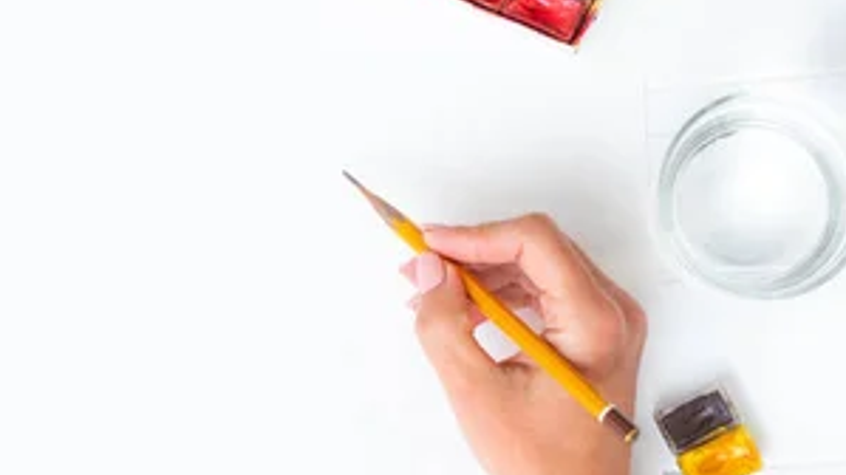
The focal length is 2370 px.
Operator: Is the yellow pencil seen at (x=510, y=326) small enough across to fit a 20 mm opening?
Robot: yes
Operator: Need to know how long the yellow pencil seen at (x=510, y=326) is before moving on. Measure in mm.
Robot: roughly 142 mm
